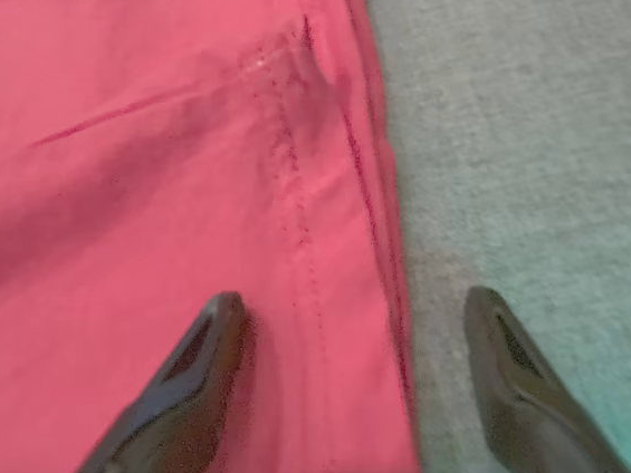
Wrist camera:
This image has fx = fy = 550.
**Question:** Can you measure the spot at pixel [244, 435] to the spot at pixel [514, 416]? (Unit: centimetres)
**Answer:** It's about 4 centimetres.

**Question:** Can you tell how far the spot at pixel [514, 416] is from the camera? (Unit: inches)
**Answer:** The camera is 3 inches from the spot at pixel [514, 416].

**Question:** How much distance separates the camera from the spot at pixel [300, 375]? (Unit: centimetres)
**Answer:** Approximately 9 centimetres.

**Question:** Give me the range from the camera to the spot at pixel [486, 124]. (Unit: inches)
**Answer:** It's roughly 5 inches from the lens.

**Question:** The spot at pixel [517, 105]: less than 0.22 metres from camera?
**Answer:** Yes

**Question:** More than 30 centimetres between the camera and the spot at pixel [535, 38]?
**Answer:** No

